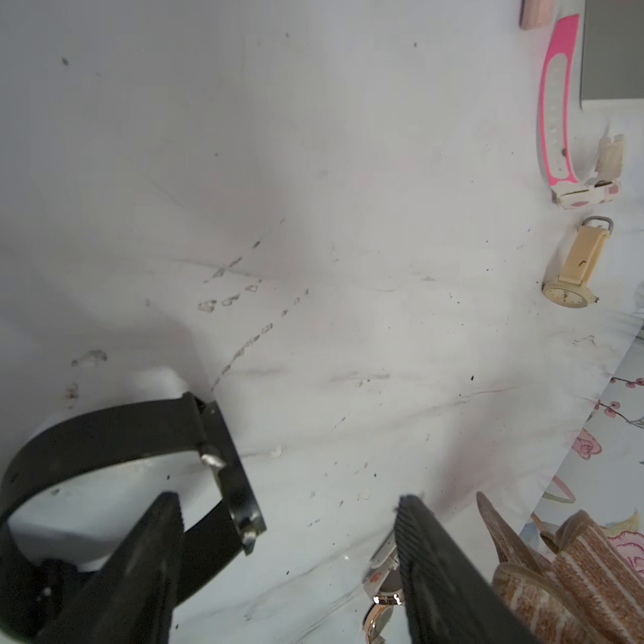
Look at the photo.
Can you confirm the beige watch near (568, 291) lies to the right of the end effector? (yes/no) Yes
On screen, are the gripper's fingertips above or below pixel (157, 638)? The gripper's fingertips appear above pixel (157, 638) in the image.
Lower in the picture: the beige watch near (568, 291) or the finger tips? In the picture, the finger tips appear lower than the beige watch near (568, 291).
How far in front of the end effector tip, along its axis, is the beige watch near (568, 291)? 7.3 inches more.
